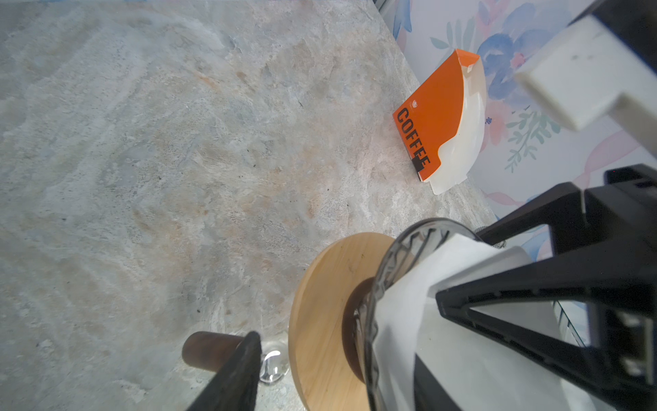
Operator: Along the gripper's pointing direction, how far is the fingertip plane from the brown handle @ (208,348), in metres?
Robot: Approx. 0.038 metres.
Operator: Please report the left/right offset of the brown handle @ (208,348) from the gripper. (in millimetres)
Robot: Around 75 millimetres to the left.
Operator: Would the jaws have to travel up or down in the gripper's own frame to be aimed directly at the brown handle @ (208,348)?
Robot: You'd move down.
